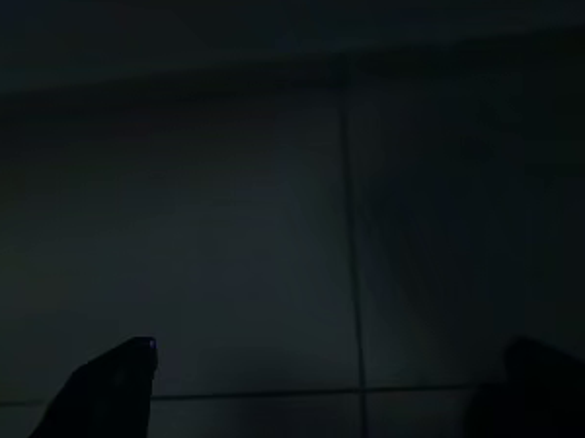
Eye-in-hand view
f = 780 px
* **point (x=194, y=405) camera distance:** 0.687 m
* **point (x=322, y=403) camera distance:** 0.666 m
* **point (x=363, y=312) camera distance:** 0.664 m
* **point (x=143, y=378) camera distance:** 0.097 m
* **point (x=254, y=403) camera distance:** 0.677 m
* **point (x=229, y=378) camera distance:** 0.683 m
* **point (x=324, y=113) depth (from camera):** 0.680 m
